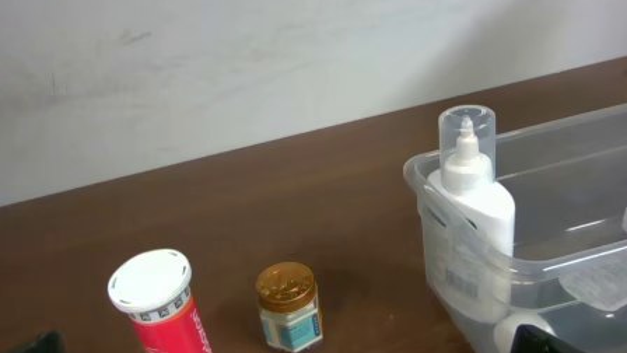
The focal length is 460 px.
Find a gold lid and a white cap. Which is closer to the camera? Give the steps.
Gold lid: at (286, 280), depth: about 29.7 cm
White cap: at (153, 276), depth: about 18.2 cm
Depths: 18.2 < 29.7
Closer: white cap
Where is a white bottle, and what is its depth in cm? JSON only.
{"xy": [476, 282], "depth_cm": 26.7}
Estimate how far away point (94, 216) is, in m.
0.528
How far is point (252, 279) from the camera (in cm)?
38.4
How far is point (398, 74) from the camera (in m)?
0.635
